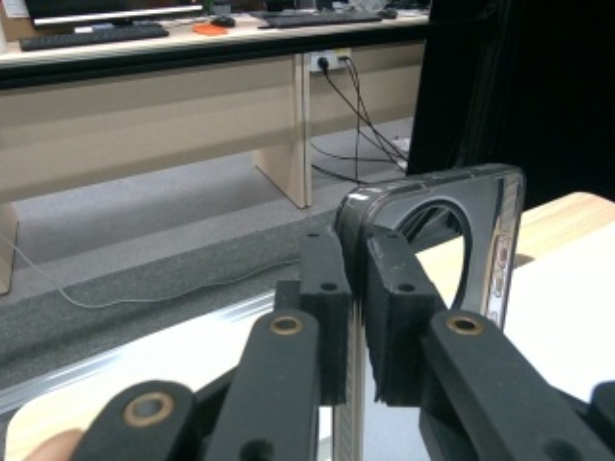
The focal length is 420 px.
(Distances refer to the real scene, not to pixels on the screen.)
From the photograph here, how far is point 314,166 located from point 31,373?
1.525 meters

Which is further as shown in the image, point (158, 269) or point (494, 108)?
point (158, 269)

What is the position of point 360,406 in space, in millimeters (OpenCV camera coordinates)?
(14, 47, 111)

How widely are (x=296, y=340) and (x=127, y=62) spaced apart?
991mm

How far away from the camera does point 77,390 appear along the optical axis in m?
0.378

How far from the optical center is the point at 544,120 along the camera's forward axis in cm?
125.4

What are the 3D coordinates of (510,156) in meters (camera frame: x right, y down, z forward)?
(0.693, -0.253, 1.407)

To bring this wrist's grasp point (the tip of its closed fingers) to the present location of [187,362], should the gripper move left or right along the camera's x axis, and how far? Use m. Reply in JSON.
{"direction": "left", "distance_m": 0.128}

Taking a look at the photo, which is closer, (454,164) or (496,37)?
(496,37)

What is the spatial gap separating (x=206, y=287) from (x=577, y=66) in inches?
52.31

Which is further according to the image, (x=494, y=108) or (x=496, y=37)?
(x=494, y=108)

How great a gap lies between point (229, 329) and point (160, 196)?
1770 millimetres

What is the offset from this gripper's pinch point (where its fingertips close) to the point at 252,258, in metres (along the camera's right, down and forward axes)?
(-0.223, 0.101, 1.503)

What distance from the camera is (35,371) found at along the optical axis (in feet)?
3.971

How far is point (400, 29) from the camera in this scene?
1200 mm

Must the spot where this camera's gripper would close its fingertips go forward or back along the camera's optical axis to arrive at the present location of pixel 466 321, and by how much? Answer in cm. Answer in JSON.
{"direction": "back", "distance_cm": 4.1}

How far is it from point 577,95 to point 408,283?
135.7 centimetres

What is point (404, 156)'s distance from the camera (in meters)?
2.075

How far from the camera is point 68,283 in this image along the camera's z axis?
5.040ft

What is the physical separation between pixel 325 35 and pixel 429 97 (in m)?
0.511

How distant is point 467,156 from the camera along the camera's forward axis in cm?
149.9

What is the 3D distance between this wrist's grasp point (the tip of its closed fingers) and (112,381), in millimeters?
360

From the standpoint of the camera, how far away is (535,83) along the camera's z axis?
1.247 metres

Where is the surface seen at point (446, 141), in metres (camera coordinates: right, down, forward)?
(0.516, -0.331, 1.529)

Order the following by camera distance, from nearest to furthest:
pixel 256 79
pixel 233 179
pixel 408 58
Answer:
pixel 256 79 < pixel 408 58 < pixel 233 179

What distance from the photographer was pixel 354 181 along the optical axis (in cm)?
207.5

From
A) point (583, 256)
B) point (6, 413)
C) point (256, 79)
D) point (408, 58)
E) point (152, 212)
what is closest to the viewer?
point (583, 256)
